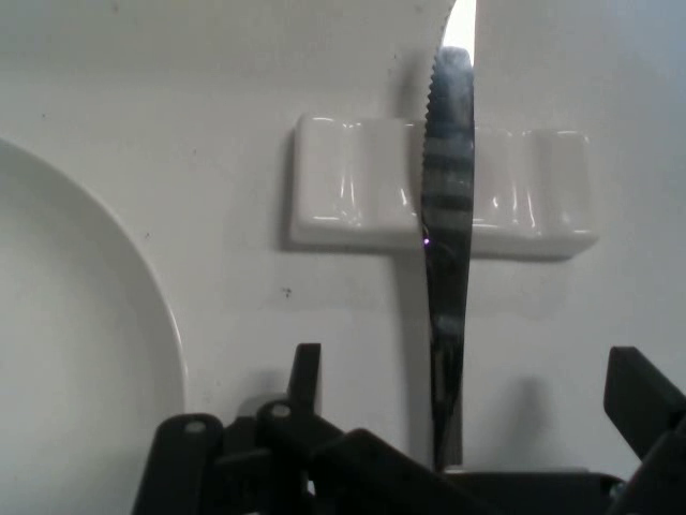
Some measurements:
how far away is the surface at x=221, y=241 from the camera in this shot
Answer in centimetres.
23.0
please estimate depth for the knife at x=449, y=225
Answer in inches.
8.6
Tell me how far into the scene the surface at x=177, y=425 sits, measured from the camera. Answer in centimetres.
12.2
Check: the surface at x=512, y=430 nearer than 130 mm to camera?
no
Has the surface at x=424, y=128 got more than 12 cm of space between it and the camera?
yes
